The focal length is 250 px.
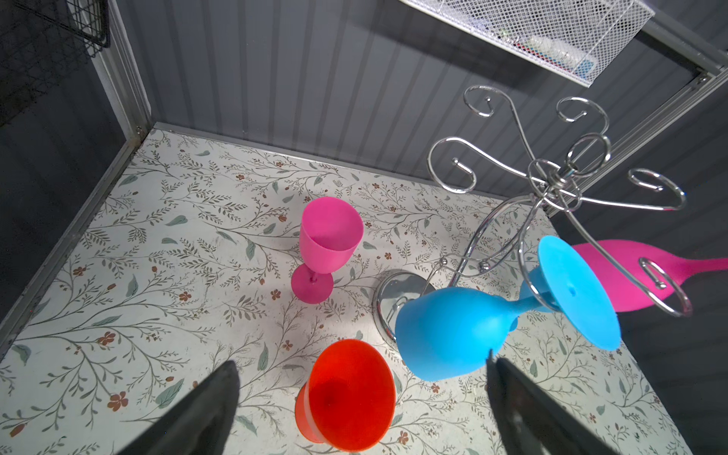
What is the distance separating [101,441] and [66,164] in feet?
1.257

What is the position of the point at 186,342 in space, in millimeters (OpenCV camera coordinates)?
(-241, 147, 347)

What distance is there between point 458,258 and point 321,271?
14.80 inches

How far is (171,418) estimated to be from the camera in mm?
67

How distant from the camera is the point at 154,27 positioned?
442 millimetres

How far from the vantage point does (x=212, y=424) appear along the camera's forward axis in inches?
3.12

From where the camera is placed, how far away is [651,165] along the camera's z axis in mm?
671

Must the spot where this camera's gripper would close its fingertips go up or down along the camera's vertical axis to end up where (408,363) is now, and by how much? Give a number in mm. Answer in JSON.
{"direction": "down", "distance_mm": 82}

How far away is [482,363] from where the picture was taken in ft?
0.754

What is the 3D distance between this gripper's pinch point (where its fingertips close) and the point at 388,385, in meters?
0.181

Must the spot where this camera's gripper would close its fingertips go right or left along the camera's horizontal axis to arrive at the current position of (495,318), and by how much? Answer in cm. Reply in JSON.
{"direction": "right", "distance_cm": 11.2}

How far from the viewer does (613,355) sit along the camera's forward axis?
586mm

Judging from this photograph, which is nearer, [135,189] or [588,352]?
[135,189]

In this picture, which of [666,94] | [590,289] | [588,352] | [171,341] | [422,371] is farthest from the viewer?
[666,94]

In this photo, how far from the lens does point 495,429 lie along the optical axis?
0.414 meters

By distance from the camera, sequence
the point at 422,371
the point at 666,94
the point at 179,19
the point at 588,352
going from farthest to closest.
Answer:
the point at 666,94, the point at 588,352, the point at 179,19, the point at 422,371

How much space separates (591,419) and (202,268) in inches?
29.15

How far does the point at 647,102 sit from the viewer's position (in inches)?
25.01

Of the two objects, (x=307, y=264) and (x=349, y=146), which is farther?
(x=349, y=146)

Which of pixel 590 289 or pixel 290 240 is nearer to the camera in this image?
pixel 590 289

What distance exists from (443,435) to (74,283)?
558mm

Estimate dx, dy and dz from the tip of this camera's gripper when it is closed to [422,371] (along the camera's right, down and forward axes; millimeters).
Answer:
(59, 87, 165)

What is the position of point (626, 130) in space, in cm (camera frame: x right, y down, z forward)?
(71.3, -24.8, 69.3)

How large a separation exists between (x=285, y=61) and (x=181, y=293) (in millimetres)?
430

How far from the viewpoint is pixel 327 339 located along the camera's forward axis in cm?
40.8

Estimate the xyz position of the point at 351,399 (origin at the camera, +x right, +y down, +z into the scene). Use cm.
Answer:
(-1.4, 18.7, 29.6)

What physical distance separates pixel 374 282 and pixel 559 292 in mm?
354
